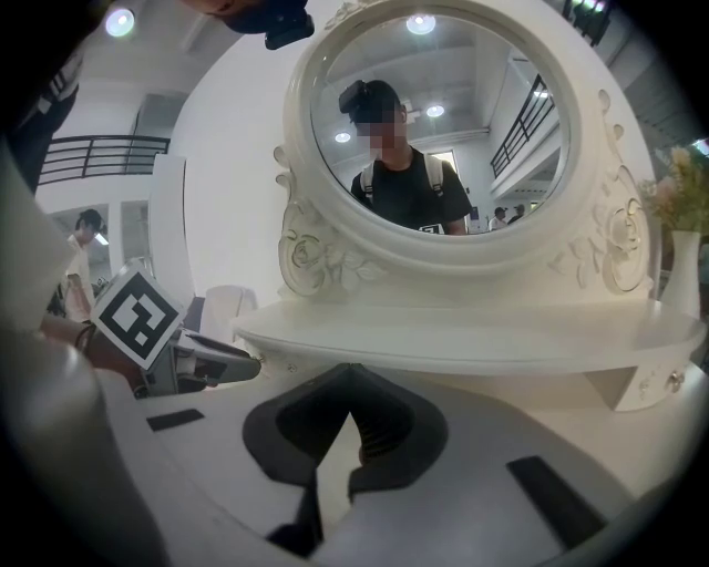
Which of the spot at (358, 323) and the spot at (268, 275) is at the greater distance from the camera?

Comparing the spot at (358, 323) with the spot at (268, 275), the object at greater depth is the spot at (268, 275).

Find the depth of the spot at (273, 370).

From where the picture was taken, the spot at (273, 370) is about 195 mm away.

So how far away from us is the spot at (404, 276) in this picture?

In this image, the depth of the spot at (404, 276) is roughly 223 mm.

The spot at (418, 246) and the spot at (376, 270): which is further from the camera?

Of the spot at (418, 246) and the spot at (376, 270), the one farther from the camera is the spot at (376, 270).

What is the distance between the camera and the spot at (390, 247)?

The camera is separated from the spot at (390, 247) by 212 mm.

Estimate the true distance between the spot at (390, 247) and the spot at (358, 323).

The spot at (390, 247) and the spot at (358, 323) sit about 106 mm from each other.

